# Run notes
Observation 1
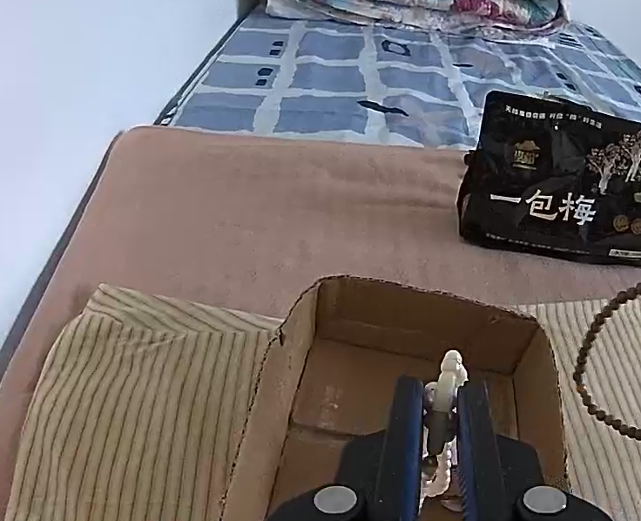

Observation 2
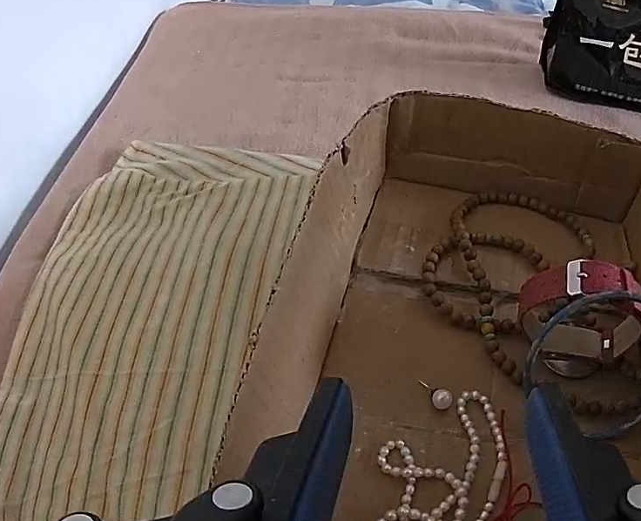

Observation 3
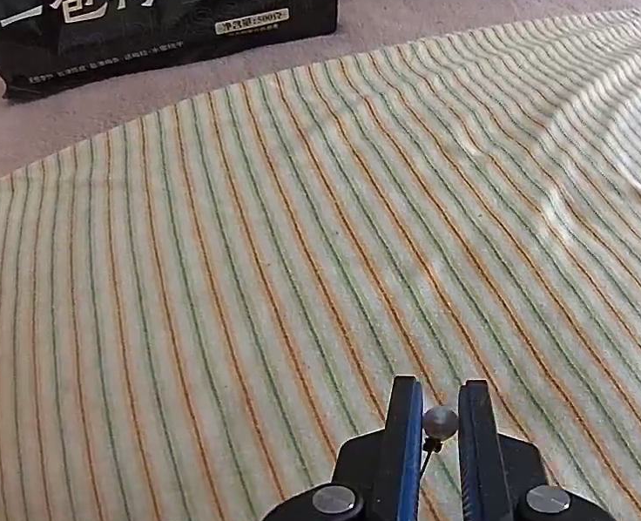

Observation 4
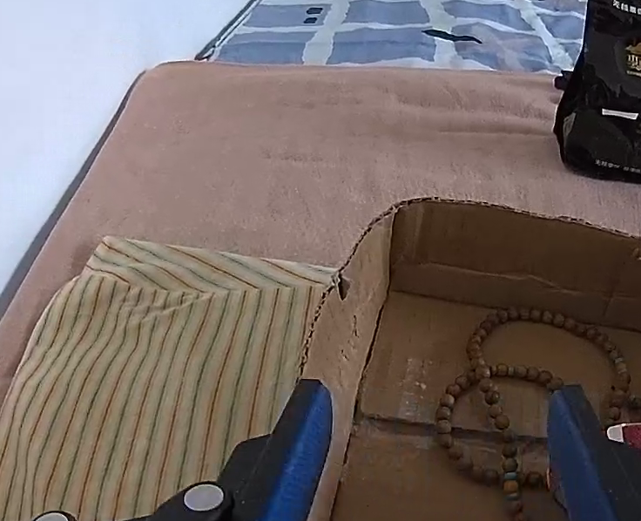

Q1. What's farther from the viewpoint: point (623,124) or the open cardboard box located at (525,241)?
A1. point (623,124)

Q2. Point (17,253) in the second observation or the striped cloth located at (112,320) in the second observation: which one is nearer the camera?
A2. striped cloth located at (112,320) in the second observation

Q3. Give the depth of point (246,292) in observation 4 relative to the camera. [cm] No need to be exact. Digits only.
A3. 30

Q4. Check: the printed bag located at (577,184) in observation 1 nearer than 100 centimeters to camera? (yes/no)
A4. Yes.

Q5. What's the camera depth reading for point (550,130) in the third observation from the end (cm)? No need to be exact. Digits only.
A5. 27

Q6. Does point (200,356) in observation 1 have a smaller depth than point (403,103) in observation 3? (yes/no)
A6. No.

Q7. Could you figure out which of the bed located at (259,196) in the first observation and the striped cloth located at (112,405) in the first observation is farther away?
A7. bed

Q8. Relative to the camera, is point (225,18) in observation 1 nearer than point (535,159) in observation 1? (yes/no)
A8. No.

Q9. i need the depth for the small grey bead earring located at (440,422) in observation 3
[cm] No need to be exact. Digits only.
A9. 12

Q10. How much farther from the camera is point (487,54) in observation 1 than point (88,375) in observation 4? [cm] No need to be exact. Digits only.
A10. 76

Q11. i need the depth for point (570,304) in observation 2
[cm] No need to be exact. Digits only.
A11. 20

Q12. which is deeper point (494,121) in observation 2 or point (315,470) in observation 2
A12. point (494,121) in observation 2

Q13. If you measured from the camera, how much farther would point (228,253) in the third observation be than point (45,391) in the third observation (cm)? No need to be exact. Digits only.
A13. 4

